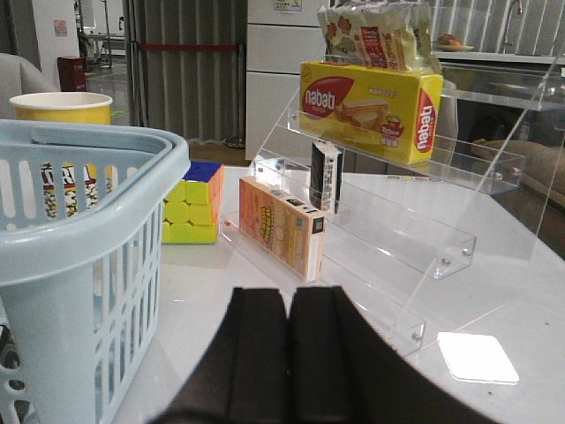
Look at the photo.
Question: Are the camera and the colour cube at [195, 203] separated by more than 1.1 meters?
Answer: nope

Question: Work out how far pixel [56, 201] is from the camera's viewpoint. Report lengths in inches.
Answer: 15.3 inches

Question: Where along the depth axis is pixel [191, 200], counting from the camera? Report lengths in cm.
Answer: 55.2 centimeters

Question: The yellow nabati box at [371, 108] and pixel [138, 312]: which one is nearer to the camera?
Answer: pixel [138, 312]

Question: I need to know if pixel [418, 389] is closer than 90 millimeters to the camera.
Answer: yep

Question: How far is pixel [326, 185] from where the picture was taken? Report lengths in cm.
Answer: 48.8 centimeters

